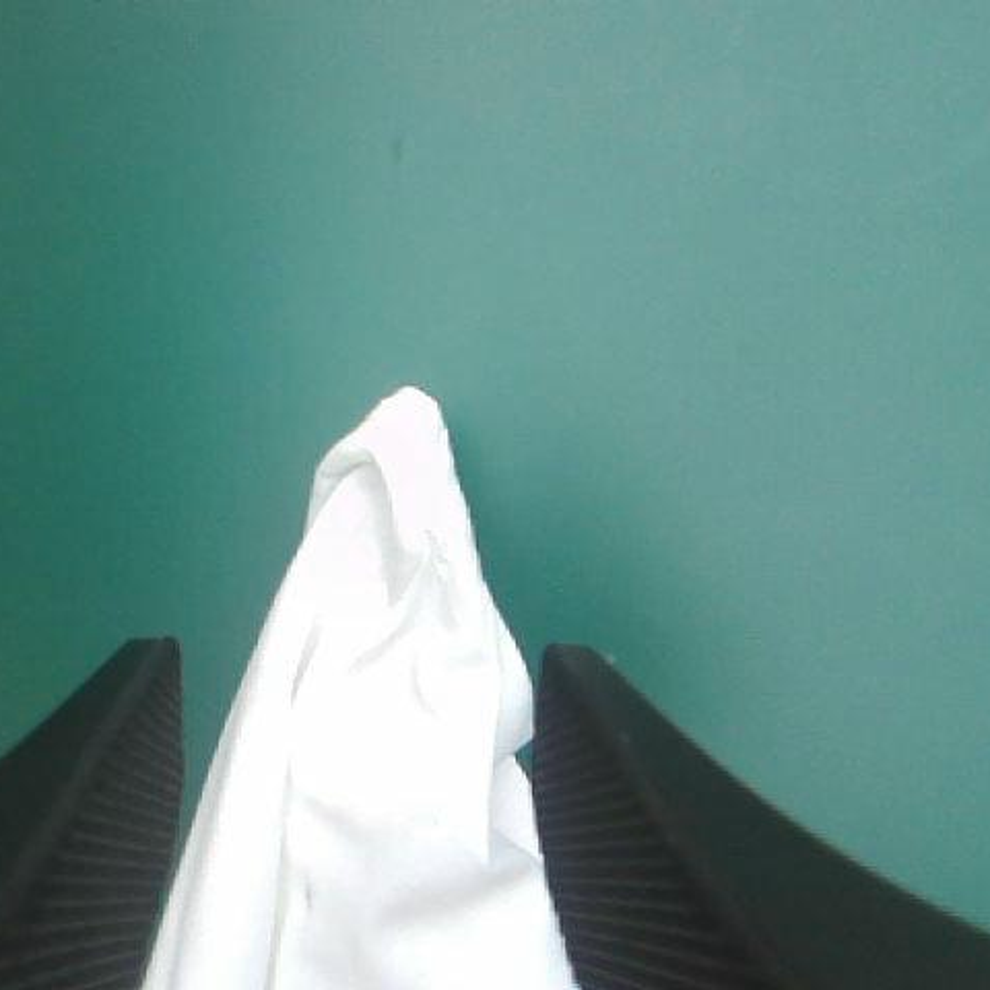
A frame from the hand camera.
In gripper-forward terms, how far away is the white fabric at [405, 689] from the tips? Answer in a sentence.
Along where the gripper points, the separation between its tips and the white fabric is 90 millimetres.

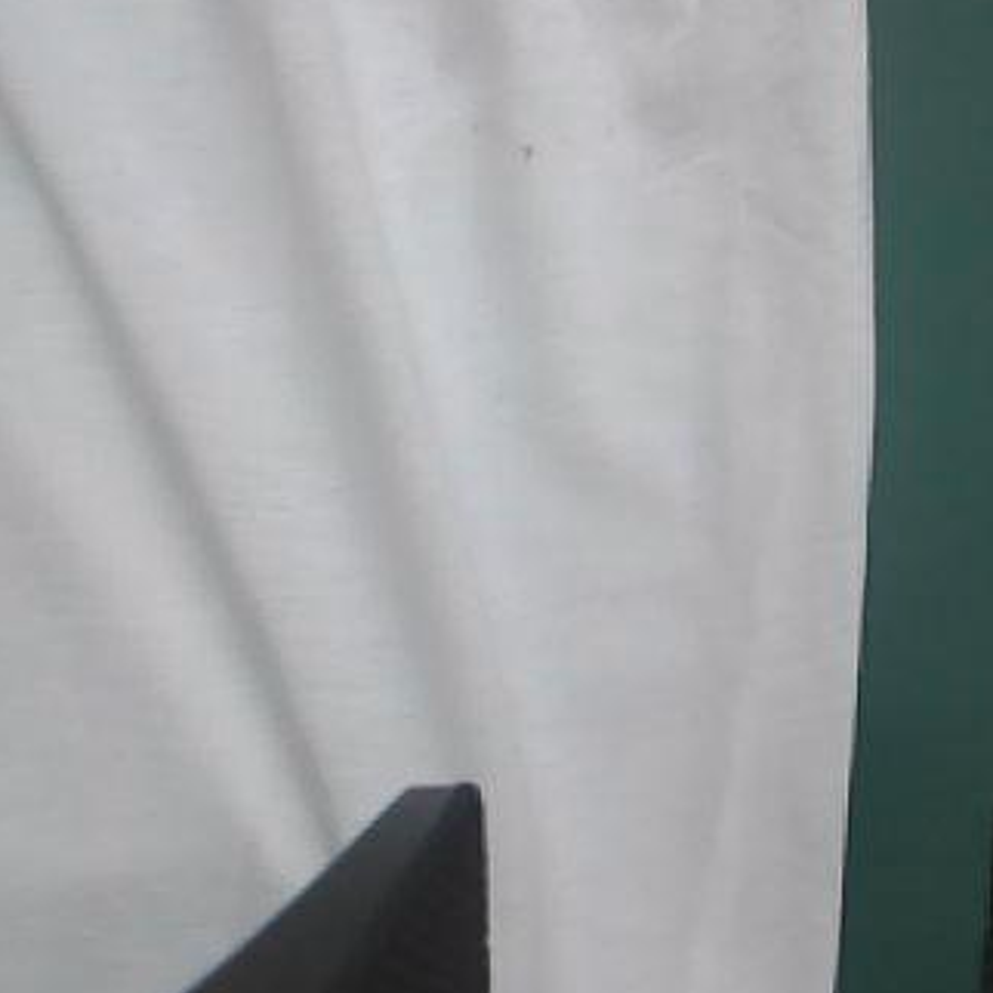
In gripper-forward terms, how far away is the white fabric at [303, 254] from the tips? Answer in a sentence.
Along where the gripper points, the separation between its tips and the white fabric is 200 millimetres.

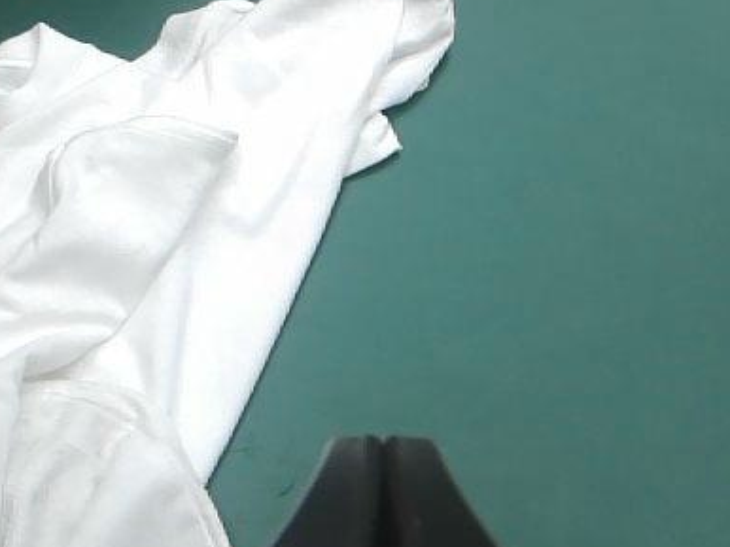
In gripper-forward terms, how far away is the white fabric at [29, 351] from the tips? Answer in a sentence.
Along where the gripper points, the separation between its tips and the white fabric is 220 millimetres.

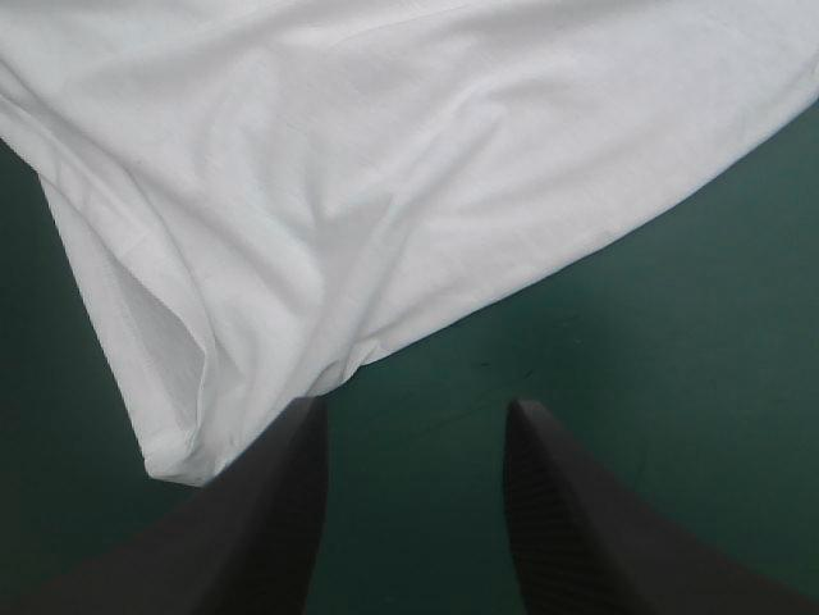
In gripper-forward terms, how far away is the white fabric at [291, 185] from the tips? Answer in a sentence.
Along where the gripper points, the separation between its tips and the white fabric is 186 millimetres.

